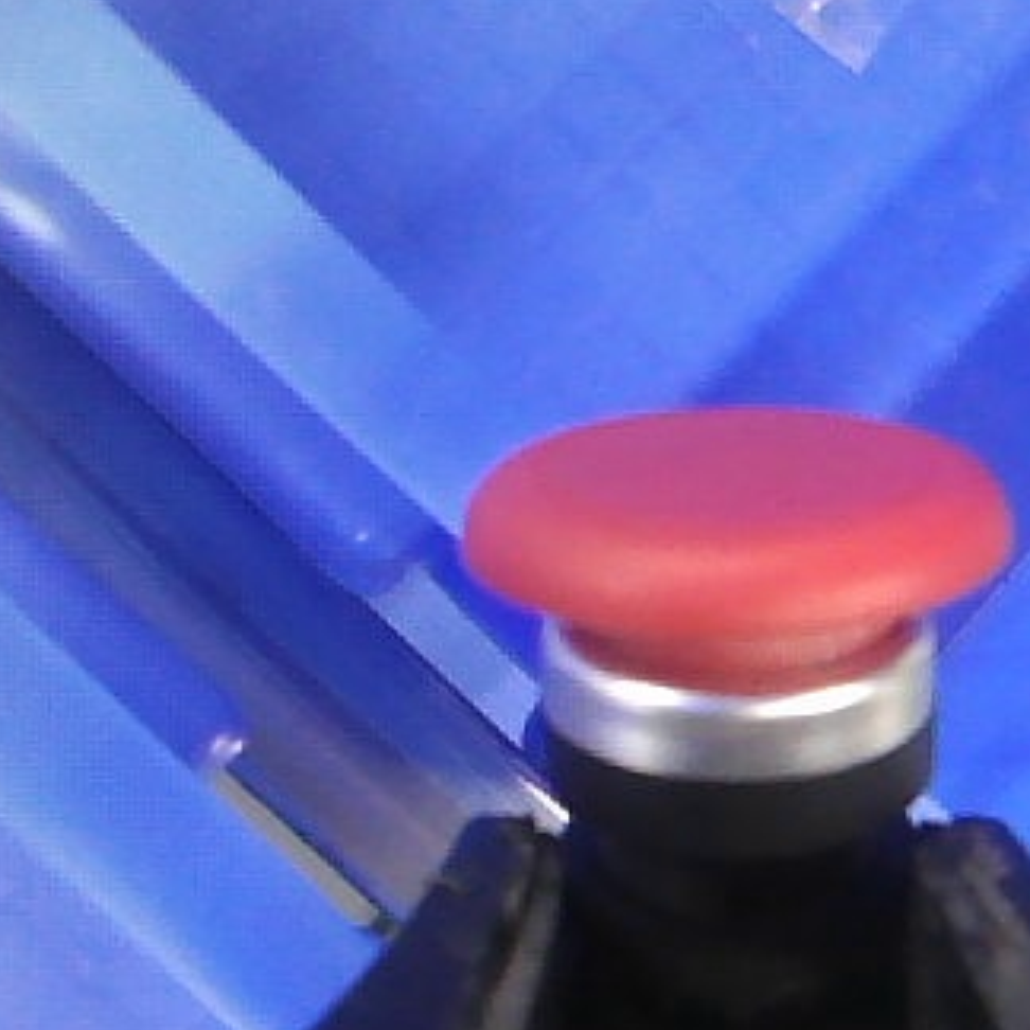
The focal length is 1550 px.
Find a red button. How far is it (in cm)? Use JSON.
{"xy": [713, 548], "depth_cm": 9.2}
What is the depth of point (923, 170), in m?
0.370
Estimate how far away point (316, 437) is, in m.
0.176
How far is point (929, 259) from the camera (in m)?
0.367
